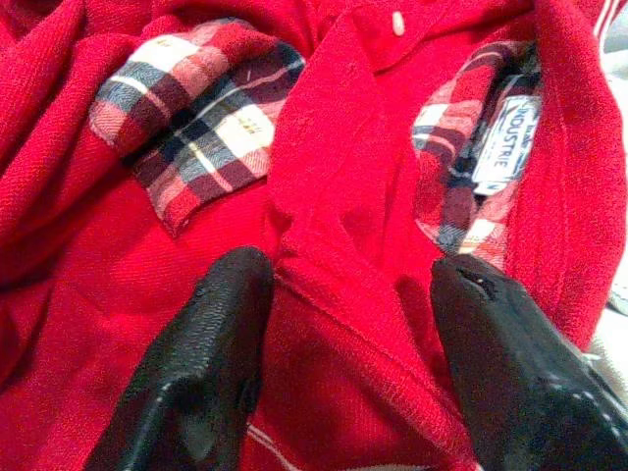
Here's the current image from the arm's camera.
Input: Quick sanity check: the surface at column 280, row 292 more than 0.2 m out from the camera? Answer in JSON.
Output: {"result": false}
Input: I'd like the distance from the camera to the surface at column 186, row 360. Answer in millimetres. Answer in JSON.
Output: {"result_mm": 60}
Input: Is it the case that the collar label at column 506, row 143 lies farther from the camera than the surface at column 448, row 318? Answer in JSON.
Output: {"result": true}
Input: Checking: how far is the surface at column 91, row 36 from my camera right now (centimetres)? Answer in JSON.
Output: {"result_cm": 14}
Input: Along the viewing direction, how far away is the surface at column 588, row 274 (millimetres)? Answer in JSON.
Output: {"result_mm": 95}
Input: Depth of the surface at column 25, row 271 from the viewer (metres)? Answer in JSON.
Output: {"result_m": 0.13}
